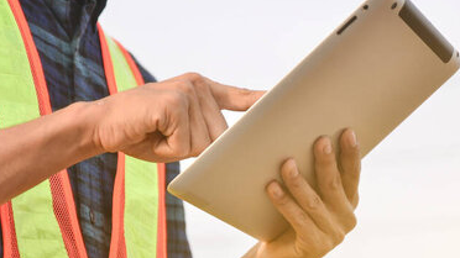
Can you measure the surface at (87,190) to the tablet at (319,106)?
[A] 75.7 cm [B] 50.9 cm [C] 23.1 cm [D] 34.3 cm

[C] 23.1 cm

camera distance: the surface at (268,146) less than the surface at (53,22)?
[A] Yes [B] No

[A] Yes

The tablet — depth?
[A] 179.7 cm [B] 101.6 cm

[B] 101.6 cm

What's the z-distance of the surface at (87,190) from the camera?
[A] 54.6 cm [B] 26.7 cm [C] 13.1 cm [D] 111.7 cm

[D] 111.7 cm

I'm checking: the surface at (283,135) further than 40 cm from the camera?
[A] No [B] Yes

[B] Yes

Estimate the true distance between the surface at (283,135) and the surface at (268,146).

1.5 cm.

